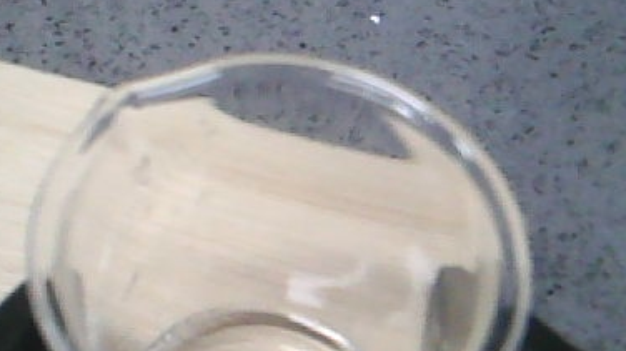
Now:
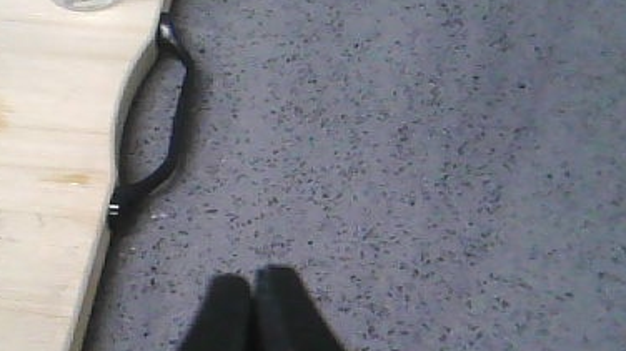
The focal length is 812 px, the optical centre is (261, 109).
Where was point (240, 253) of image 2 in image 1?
out of view
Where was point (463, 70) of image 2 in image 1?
out of view
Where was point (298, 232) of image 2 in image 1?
out of view
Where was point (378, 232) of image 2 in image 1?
out of view
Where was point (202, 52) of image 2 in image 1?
out of view
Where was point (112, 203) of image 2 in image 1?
out of view
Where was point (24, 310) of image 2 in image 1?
out of view
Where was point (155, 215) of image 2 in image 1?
out of view
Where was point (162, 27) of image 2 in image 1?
out of view
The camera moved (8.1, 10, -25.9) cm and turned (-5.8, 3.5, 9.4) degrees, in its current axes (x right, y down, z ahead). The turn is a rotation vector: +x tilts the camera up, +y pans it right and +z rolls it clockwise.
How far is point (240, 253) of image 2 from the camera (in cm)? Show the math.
Match in image 1: out of view, so can't triangulate
Estimated depth ≈ 31.3 cm
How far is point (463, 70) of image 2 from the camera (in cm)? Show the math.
Match in image 1: out of view, so can't triangulate
Estimated depth ≈ 37.6 cm
